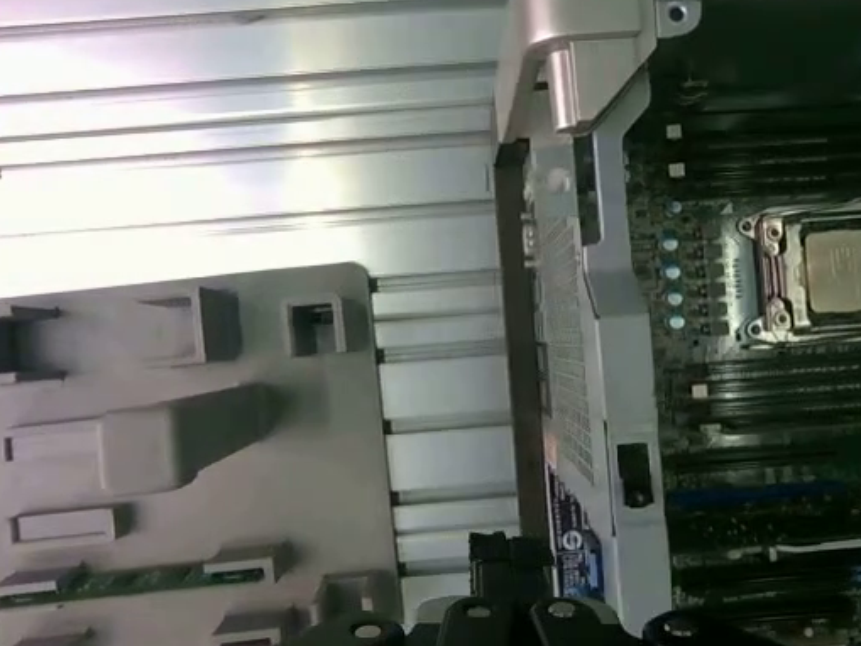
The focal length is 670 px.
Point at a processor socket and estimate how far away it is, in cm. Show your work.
Position in the image: (834, 261)
Edges: (829, 205), (838, 339)
Apparent span = √((838 - 829)² + (339 - 205)²) = 134 px
Real span ≈ 7.2 cm
Depth = focal length · real span / apparent span = 670 · 7.2 / 134 = 36.0 cm
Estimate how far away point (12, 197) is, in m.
0.37
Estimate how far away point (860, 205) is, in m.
0.36
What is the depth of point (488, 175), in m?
0.38
